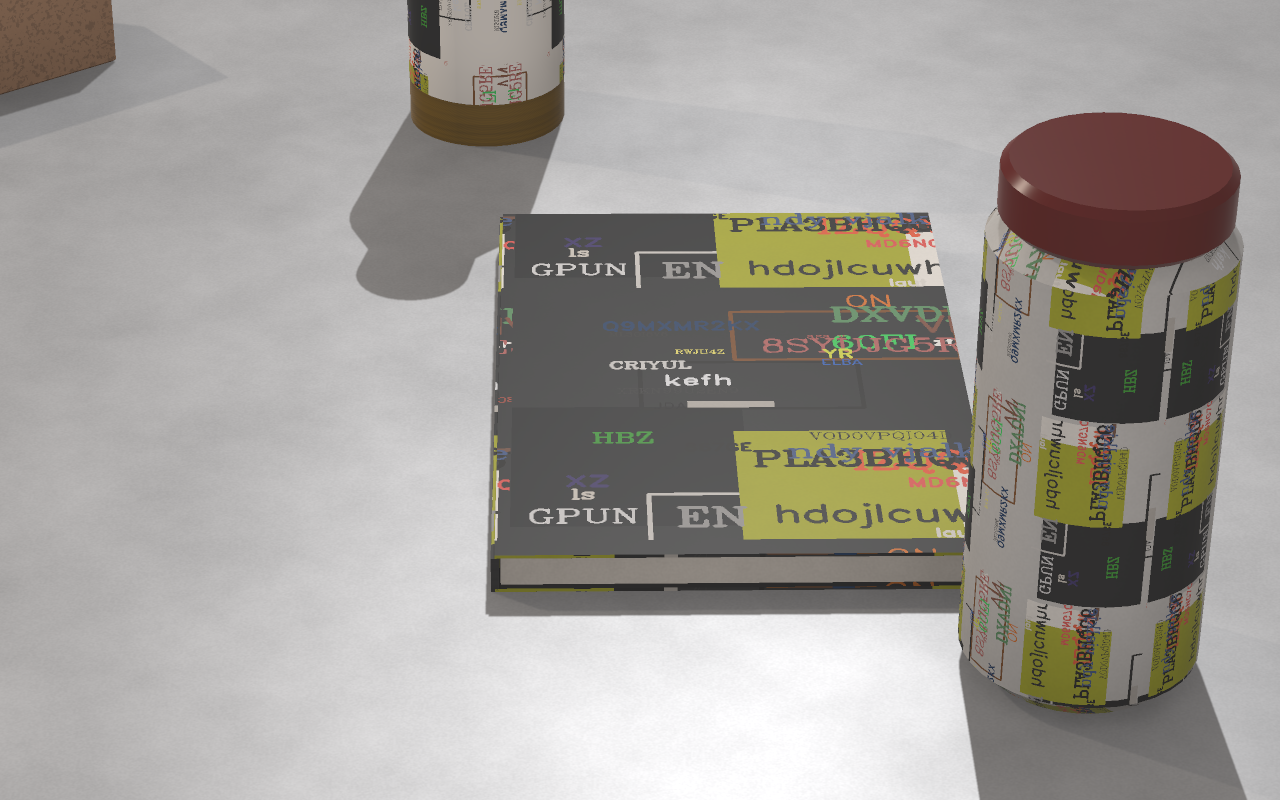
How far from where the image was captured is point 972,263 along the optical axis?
1.022 m

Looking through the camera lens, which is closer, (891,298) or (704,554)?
(704,554)

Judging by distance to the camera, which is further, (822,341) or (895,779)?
(822,341)

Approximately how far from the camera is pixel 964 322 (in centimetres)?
99.0

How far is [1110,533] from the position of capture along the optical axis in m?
0.784

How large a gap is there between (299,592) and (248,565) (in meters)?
0.019

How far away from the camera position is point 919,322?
966 millimetres

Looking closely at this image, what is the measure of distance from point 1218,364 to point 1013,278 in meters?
0.054

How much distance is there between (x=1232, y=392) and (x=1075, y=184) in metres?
0.216

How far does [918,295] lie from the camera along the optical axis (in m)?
0.981

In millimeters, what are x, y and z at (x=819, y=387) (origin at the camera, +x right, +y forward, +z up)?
(50, 933, 4)

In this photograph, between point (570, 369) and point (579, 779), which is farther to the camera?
point (570, 369)

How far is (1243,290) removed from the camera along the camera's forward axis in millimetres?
1009

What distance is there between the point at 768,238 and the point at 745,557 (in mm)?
175

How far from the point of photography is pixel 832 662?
2.744 feet

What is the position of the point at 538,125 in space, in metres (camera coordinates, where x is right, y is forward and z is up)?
(-0.033, 1.095, 0.091)

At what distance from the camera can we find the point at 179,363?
3.166 ft
